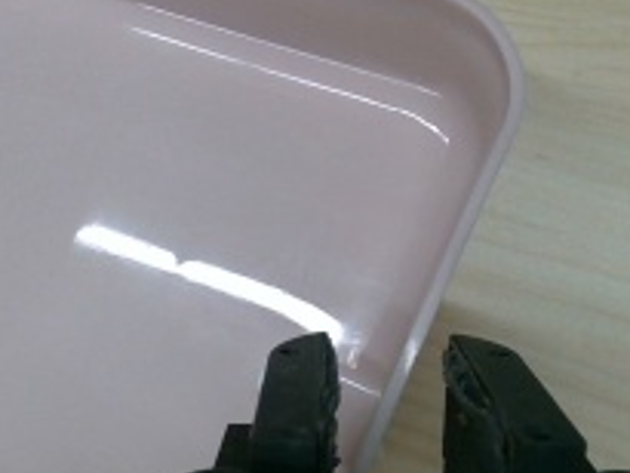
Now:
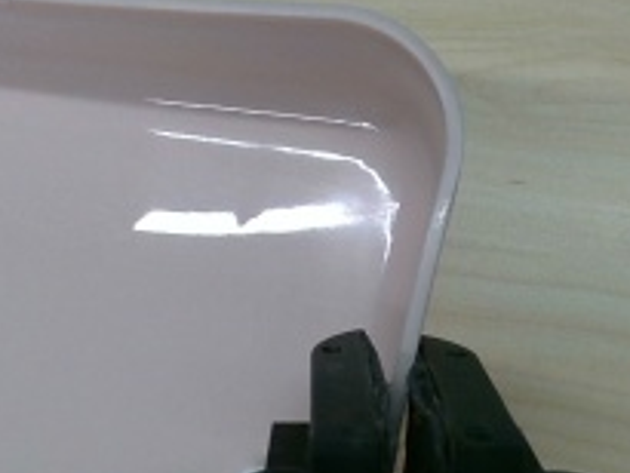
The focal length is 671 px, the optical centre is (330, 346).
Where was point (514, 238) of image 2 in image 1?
[531, 210]
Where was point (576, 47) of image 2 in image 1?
[619, 37]
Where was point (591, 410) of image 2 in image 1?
[579, 386]
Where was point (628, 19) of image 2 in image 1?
out of view
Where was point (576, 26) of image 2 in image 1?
[623, 16]
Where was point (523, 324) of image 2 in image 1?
[527, 294]
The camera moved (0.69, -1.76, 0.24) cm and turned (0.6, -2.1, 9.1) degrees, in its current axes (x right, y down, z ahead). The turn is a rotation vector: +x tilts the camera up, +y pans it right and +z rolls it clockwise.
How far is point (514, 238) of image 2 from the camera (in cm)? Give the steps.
Same point in image 1: (531, 210)
Lens distortion: small
With the camera's turn undone = (531, 210) rotated by (-0.6, 2.1, -9.1) degrees = (534, 184)
Shift in y = 184 - 238 = -54 px
Pixels from centre = 184 - 346 = -162 px
Depth = (focal length * move down - pixels from centre * move ahead) / shift = (671 * (-1.76) - (-162) * 0.24) / (-54) = (-1180.96 - (-38.88)) / (-54) = -1142.08 / (-54) = 21.1 cm
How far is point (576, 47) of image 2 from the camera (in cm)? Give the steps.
Same point in image 1: (619, 37)
Lens distortion: small
With the camera's turn undone = (619, 37) rotated by (-0.6, 2.1, -9.1) degrees = (594, -3)
Shift in y = -3 - 47 = -50 px
Pixels from centre = -3 - 346 = -349 px
Depth = (focal length * move down - pixels from centre * move ahead) / shift = (671 * (-1.76) - (-349) * 0.24) / (-50) = (-1180.96 - (-83.76)) / (-50) = -1097.2 / (-50) = 21.9 cm
